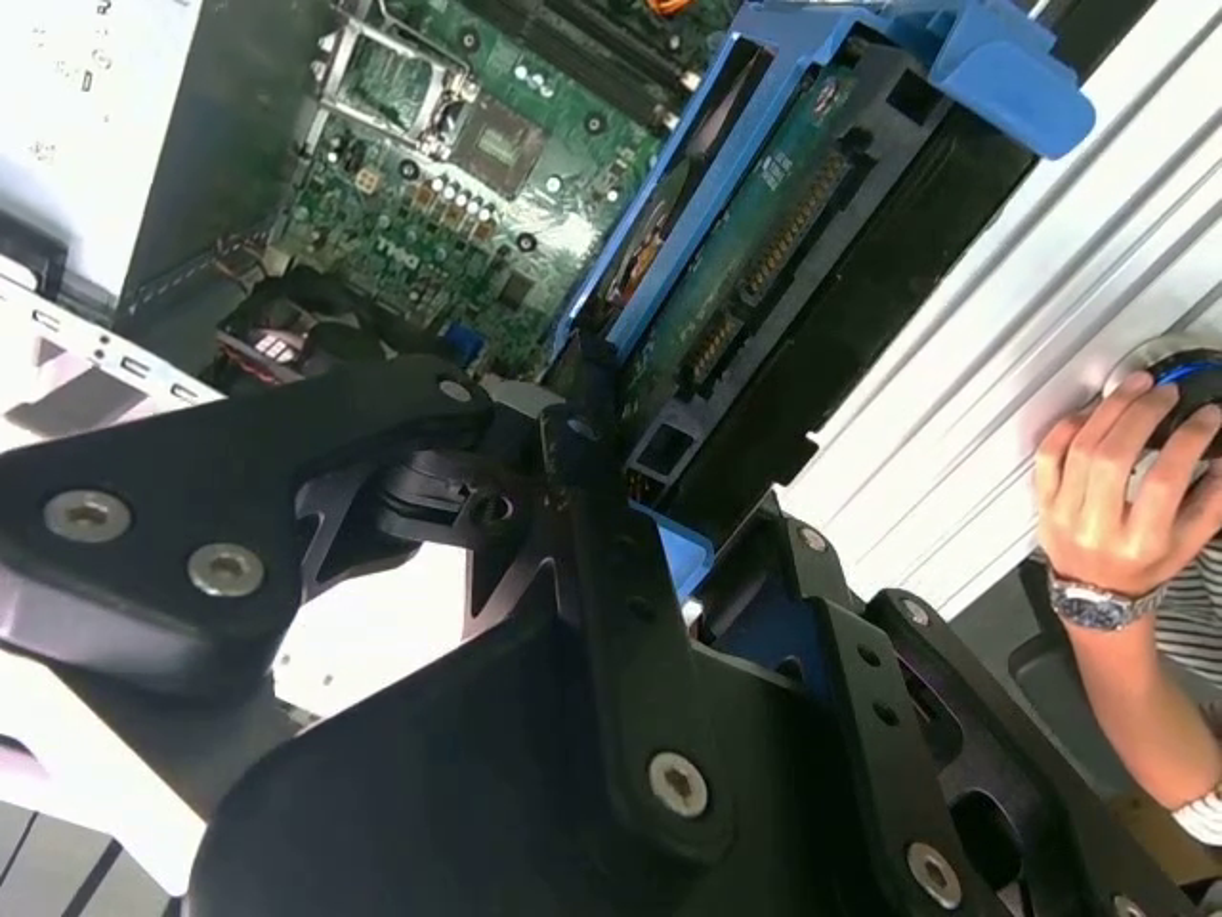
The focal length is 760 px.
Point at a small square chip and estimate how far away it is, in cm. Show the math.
Location: (499, 148)
Edge pixels: (464, 127), (532, 167)
Apparent span = sqrt((532 - 464)^2 + (167 - 127)^2) = 79 px
Actual span ≈ 4.1 cm
Distance = focal length * actual span / apparent span = 760 * 4.1 / 79 = 39.4 cm
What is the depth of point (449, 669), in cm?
7.6
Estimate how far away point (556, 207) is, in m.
0.422
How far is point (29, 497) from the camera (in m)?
0.066
